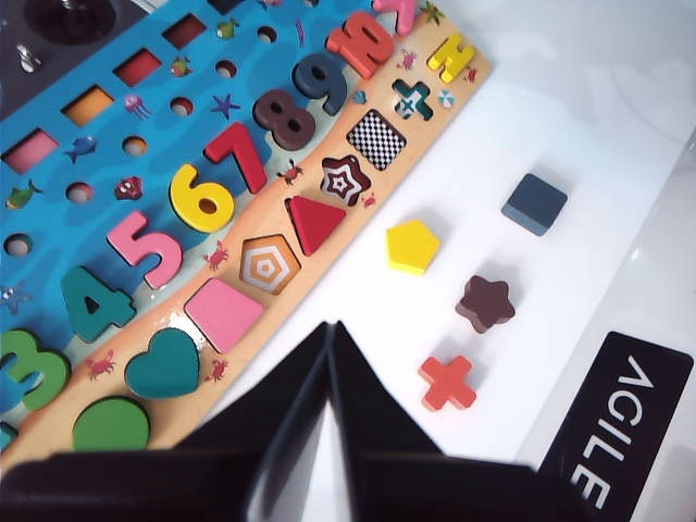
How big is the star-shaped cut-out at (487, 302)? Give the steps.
Physical span ≈ 3.3 cm
Edge pixels: (467, 283), (506, 321)
Apparent span = √((506 - 467)² + (321 - 283)²) = 54 px
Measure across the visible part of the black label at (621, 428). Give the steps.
Physical span ≈ 5.4 cm
Edge pixels: (570, 408), (659, 444)
Apparent span = √((659 - 570)² + (444 - 408)²) = 96 px
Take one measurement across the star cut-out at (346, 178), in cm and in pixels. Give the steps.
Physical span ≈ 3.2 cm
Edge pixels: (322, 165), (365, 188)
Apparent span = √((365 - 322)² + (188 - 165)²) = 49 px
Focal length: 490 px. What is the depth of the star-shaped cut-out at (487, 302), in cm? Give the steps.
Distance from the camera = focal length · physical span / apparent span = 490 · 3.3 / 54 = 29.9 cm
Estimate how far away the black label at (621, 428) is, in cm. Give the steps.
Distance from the camera = focal length · physical span / apparent span = 490 · 5.4 / 96 = 27.6 cm
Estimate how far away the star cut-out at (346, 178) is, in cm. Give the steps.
Distance from the camera = focal length · physical span / apparent span = 490 · 3.2 / 49 = 32.0 cm
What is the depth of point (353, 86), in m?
0.339
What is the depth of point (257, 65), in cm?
31.6
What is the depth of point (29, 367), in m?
0.236
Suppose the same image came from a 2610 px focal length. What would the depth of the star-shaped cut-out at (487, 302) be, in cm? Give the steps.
Distance from the camera = focal length · physical span / apparent span = 2610 · 3.3 / 54 = 159.5 cm
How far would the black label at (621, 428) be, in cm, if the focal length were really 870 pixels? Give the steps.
Distance from the camera = focal length · physical span / apparent span = 870 · 5.4 / 96 = 48.9 cm
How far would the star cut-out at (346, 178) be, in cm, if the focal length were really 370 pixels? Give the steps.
Distance from the camera = focal length · physical span / apparent span = 370 · 3.2 / 49 = 24.2 cm
